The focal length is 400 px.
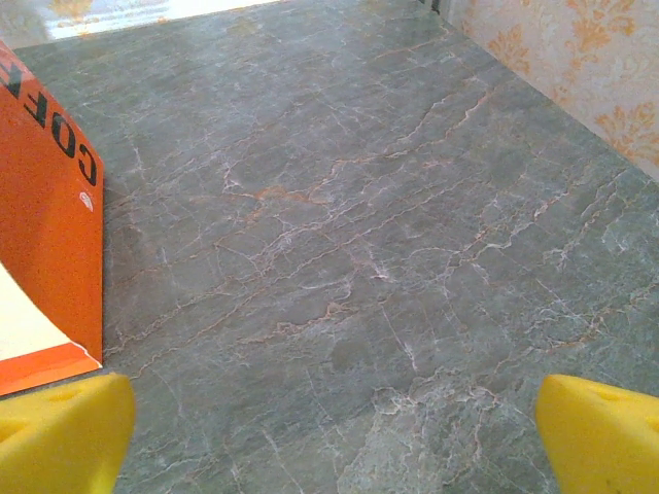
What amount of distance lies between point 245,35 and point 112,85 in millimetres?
121

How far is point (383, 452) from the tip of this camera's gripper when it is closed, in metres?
0.06

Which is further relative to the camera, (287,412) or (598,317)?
(598,317)

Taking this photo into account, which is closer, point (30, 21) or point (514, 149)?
point (514, 149)

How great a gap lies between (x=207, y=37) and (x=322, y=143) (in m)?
0.19

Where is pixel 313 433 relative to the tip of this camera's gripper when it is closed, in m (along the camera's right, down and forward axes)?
(-0.008, 0.034, 0.052)

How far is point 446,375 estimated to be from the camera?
15.7cm

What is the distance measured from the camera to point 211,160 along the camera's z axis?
244 mm

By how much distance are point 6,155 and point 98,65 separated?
0.743 feet

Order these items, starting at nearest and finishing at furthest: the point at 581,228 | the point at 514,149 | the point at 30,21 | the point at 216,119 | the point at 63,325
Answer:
the point at 63,325 < the point at 581,228 < the point at 514,149 < the point at 216,119 < the point at 30,21

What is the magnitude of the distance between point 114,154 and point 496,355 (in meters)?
0.24

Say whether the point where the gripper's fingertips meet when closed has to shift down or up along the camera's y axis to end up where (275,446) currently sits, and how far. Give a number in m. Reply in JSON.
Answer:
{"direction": "down", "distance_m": 0.037}

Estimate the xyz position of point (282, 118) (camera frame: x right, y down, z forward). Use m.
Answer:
(-0.034, -0.084, 0.270)

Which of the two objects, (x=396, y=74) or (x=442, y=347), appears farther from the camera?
(x=396, y=74)

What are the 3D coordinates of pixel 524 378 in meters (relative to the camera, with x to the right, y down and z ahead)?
(0.074, 0.052, 0.156)

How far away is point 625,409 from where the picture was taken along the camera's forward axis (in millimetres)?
72

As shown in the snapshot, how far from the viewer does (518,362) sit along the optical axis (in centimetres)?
16.0

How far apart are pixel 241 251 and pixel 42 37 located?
1.070ft

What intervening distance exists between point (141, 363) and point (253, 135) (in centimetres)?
15.5

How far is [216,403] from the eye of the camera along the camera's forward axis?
15.2 cm

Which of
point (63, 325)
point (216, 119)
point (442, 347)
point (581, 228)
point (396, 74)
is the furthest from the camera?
point (396, 74)

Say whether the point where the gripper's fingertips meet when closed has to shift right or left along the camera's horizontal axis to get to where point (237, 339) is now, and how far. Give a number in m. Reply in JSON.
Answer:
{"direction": "left", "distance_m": 0.041}

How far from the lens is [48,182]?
165 millimetres

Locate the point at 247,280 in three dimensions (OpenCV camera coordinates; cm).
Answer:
(-4.0, 1.7, 18.8)

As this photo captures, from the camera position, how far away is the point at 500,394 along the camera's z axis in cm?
15.2

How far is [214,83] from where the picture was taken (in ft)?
0.99

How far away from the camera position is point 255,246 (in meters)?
0.20
